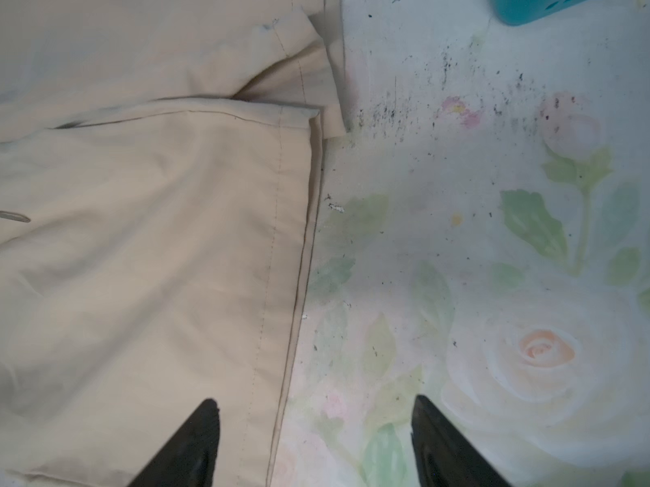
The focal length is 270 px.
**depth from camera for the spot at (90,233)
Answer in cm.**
21.7 cm.

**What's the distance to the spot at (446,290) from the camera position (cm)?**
19.0 cm.

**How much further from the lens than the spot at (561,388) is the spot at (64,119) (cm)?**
4.8 cm.

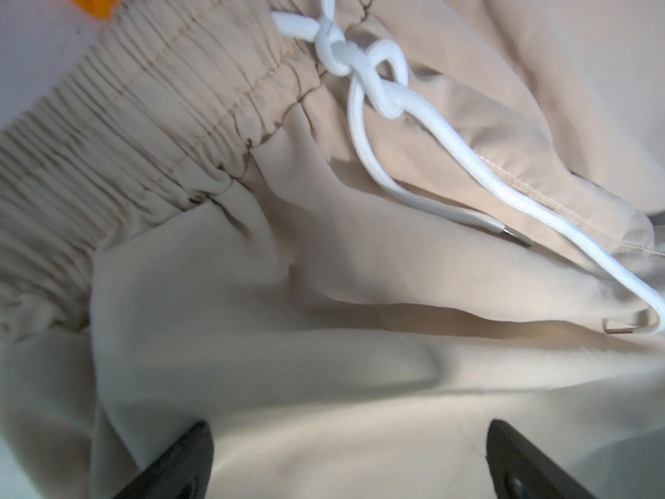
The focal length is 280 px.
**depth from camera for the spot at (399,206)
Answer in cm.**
10.8 cm.

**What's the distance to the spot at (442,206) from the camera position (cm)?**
11.9 cm.

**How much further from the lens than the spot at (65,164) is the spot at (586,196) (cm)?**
4.4 cm.

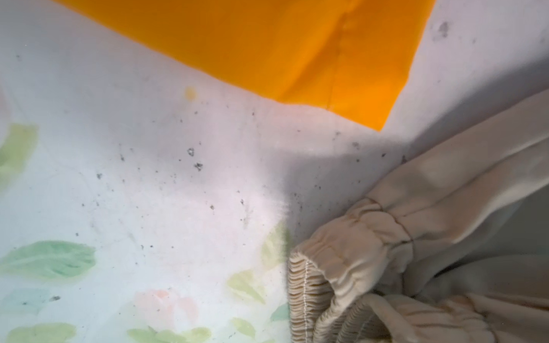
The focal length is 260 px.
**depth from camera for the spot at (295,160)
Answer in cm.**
11.3 cm.

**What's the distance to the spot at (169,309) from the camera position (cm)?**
15.1 cm.

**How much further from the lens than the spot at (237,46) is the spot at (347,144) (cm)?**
2.9 cm.

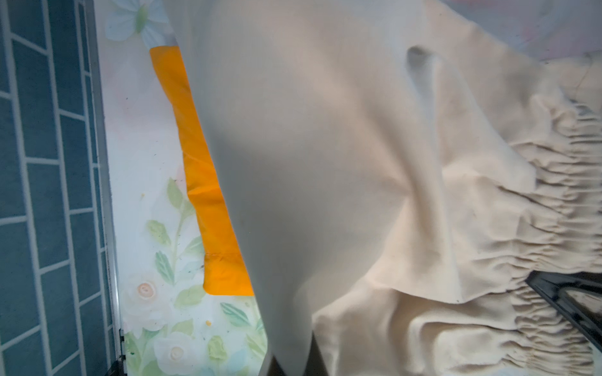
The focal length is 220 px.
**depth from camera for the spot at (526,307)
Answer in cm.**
14.9 cm.

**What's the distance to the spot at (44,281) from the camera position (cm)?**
25.5 cm.

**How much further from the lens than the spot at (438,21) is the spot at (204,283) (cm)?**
10.9 cm.

